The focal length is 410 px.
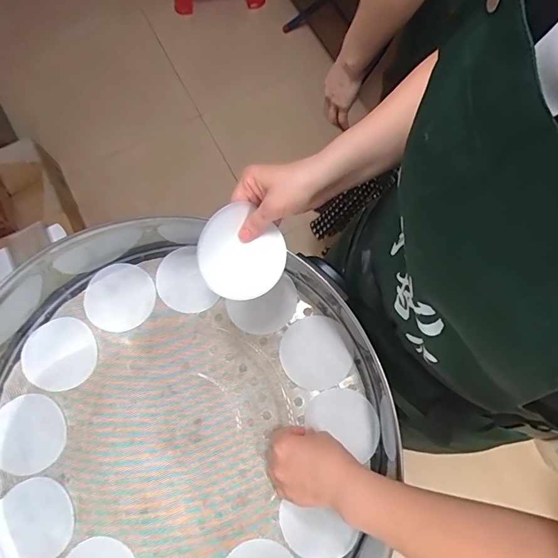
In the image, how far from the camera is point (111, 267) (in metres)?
0.571

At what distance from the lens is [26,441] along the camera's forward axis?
506mm

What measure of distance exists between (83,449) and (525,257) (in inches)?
20.80

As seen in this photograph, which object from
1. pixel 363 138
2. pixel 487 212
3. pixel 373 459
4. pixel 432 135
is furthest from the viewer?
pixel 373 459

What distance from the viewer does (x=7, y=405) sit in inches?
20.42

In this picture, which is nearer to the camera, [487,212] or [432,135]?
[487,212]

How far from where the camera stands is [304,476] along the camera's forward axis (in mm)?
419

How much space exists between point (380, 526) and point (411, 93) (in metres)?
0.413

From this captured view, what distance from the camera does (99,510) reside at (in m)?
0.492

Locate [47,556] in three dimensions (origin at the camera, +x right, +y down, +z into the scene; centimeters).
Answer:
(-27.1, 32.5, 47.5)

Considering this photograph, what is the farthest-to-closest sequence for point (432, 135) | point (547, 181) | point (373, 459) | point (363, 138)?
point (373, 459) → point (363, 138) → point (432, 135) → point (547, 181)

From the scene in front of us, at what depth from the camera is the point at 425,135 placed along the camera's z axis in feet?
0.891

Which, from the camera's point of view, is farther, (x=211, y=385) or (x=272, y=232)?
(x=211, y=385)

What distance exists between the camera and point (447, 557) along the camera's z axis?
1.028ft

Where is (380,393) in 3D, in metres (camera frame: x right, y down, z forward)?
(0.130, 0.147, 0.520)

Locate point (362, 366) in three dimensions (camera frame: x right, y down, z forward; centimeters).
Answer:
(11.1, 11.6, 54.0)

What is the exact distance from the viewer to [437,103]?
268 millimetres

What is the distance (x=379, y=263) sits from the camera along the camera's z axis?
0.413m

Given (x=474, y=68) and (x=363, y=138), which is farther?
(x=363, y=138)

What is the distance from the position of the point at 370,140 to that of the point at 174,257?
31.4cm

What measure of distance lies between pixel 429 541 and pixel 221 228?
333 mm

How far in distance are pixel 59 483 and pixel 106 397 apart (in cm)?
11.0

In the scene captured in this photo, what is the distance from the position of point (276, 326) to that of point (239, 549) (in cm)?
26.9
